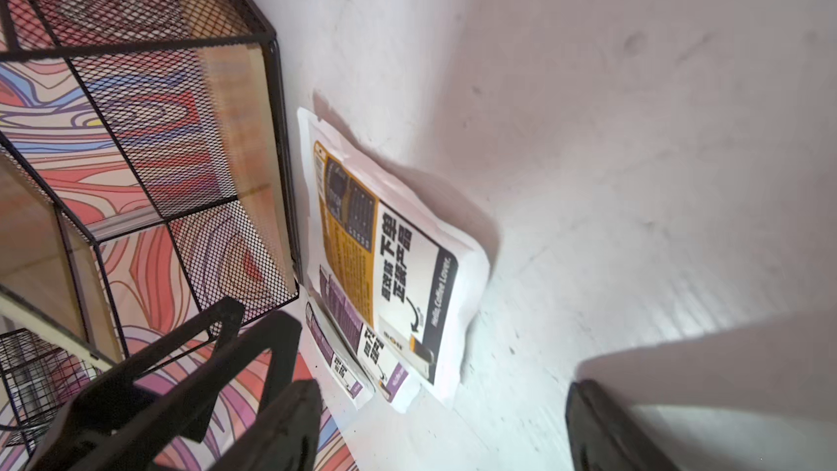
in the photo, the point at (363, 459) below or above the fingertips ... Below.
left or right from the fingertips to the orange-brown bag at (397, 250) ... Left.
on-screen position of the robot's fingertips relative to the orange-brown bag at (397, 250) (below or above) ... Below.
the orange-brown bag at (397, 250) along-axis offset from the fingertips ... 5.7 centimetres.
